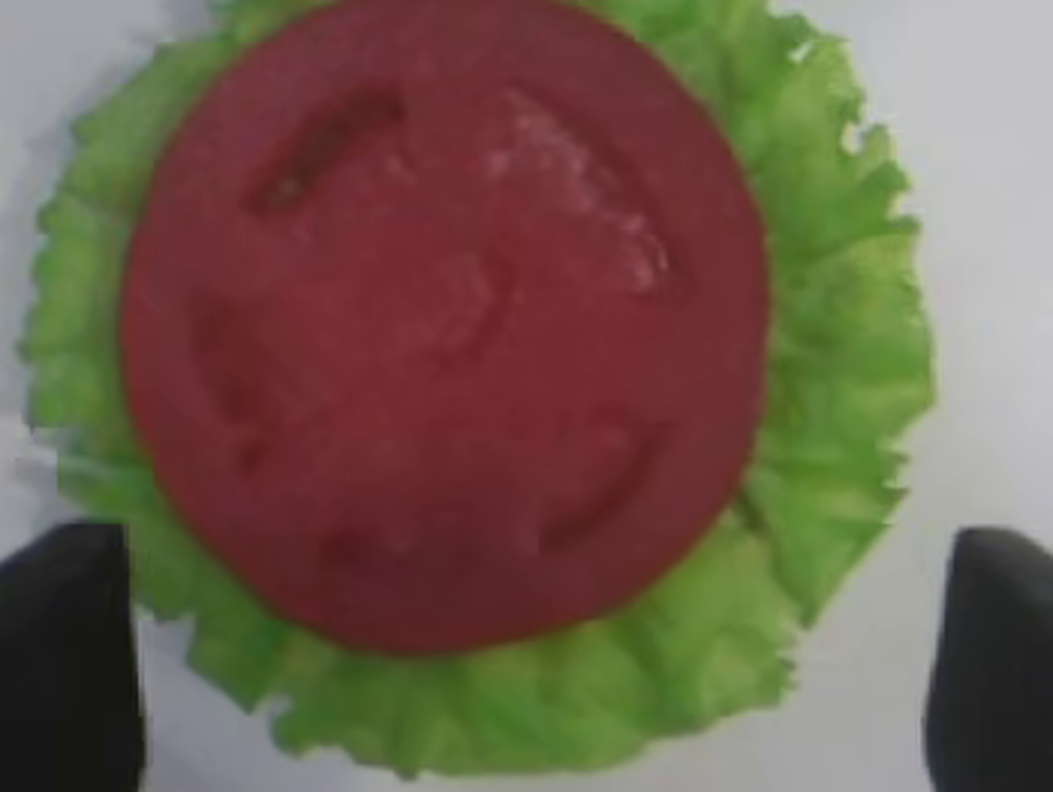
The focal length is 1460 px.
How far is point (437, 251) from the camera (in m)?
0.179
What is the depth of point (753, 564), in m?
0.192
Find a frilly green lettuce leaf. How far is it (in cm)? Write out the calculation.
Pixel: (696, 651)
Edge pixels: (193, 626), (832, 40)
Size in the image = sqrt((832 - 193)**2 + (626 - 40)**2) = 867 px
Physical size ~ 11.2 cm
Distance = focal length * physical size / size in the image = 1460 * 11.2 / 867 = 18.9 cm
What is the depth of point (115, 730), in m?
0.114
